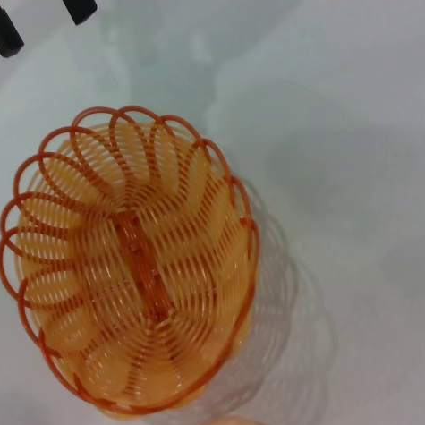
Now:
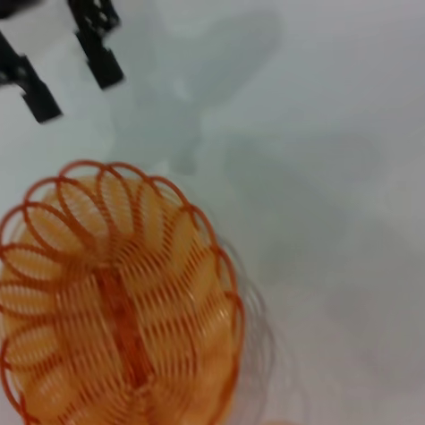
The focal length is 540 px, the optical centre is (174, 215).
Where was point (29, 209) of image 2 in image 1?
[44, 160]
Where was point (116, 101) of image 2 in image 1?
[131, 61]
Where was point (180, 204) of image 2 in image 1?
[193, 141]
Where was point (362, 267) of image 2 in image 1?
[389, 193]
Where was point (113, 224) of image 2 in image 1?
[129, 171]
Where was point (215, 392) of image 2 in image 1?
[233, 317]
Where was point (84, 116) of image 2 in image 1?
[101, 79]
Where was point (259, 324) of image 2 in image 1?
[282, 257]
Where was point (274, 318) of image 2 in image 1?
[297, 251]
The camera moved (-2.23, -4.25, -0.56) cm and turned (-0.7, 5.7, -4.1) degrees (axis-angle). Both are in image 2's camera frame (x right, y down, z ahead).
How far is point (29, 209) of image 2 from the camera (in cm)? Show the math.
Match in image 1: (44, 160)
Lens distortion: small
Without the rotation = (44, 160) rotated by (0.7, -5.7, 4.1) degrees = (-10, 140)
Disparity in y = 140 - 209 = -69 px
Pixels from centre = 140 - 215 = -75 px
Depth = (focal length · move down - pixels from centre · move ahead) / disparity = (540 · (-4.25) - (-75) · (-0.56)) / (-69) = (-2295 - 42) / (-69) = -2337 / (-69) = 33.9 cm
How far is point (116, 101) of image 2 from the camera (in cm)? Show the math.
Match in image 1: (131, 61)
Lens distortion: small
Without the rotation = (131, 61) rotated by (0.7, -5.7, 4.1) degrees = (88, 47)
Disparity in y = 47 - 101 = -54 px
Pixels from centre = 47 - 215 = -168 px
Depth = (focal length · move down - pixels from centre · move ahead) / disparity = (540 · (-4.25) - (-168) · (-0.56)) / (-54) = (-2295 - 94.08) / (-54) = -2389.08 / (-54) = 44.2 cm
